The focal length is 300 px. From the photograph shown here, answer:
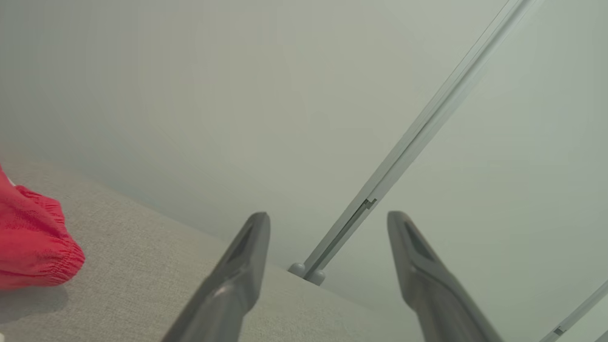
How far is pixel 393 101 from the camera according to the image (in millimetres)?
700

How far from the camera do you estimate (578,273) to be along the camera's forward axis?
3.089 feet

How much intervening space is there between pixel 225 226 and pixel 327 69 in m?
0.44

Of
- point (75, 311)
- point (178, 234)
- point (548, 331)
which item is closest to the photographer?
point (75, 311)

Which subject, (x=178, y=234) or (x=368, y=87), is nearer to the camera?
(x=178, y=234)

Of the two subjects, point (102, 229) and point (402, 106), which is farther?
point (402, 106)

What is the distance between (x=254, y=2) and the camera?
0.61m

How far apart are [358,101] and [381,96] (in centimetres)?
5.6

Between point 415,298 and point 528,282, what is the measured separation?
1.20 metres

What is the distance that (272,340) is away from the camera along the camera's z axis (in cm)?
32.6

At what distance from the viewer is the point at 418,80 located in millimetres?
688

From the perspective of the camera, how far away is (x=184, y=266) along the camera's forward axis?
0.36 m

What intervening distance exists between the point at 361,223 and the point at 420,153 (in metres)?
0.24

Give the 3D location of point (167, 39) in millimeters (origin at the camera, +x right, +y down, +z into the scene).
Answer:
(-256, -249, 613)

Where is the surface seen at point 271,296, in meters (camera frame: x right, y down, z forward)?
(-0.044, 0.172, 0.400)

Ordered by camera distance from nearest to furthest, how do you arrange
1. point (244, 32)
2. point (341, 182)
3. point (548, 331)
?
point (244, 32) < point (341, 182) < point (548, 331)

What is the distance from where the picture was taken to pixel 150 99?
0.64 meters

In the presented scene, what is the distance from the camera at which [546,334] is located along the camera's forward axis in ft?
3.36

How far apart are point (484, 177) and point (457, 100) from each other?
0.805ft

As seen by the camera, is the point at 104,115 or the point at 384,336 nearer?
the point at 384,336

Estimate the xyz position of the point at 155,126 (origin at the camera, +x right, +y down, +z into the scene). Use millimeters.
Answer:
(-305, -91, 658)

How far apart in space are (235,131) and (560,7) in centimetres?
81.3

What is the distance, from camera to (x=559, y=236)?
0.88 m
